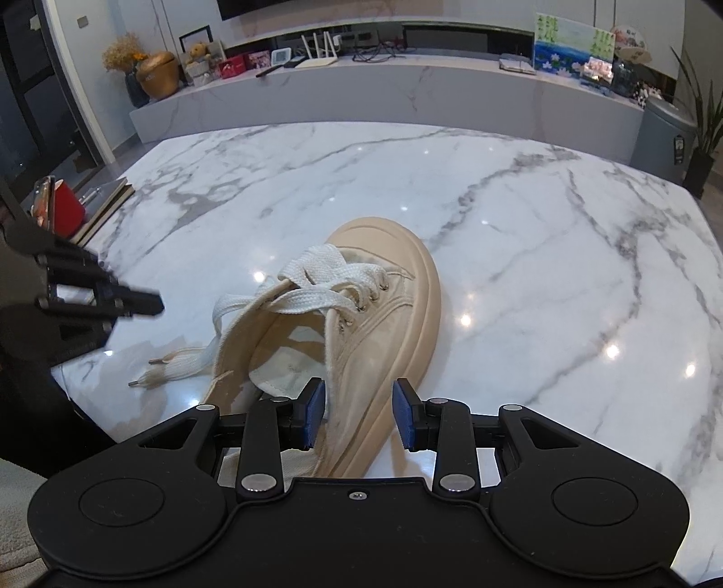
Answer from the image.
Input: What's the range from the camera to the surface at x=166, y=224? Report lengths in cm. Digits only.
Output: 41.6
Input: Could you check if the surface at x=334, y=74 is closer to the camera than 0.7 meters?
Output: no
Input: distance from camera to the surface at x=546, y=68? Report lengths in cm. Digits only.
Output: 106.0
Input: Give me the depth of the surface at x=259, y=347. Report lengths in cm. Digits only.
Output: 19.2
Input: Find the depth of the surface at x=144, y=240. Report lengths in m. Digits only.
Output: 0.401
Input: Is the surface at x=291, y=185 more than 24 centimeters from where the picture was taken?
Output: yes
